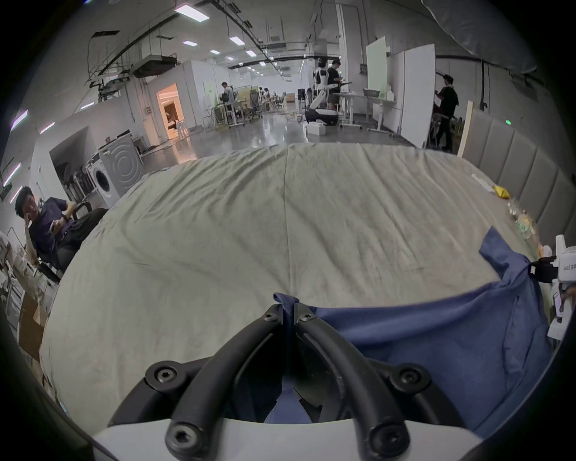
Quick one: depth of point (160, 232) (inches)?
Approx. 13.5 inches
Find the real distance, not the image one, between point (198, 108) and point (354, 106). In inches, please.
Approx. 211.8 inches
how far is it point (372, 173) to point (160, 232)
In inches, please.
Approx. 23.8 inches
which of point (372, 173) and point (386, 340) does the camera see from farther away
Point (372, 173)
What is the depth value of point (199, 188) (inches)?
Approx. 18.8 inches
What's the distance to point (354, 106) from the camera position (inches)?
Approx. 153.2 inches
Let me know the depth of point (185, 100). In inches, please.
Approx. 171.6 inches
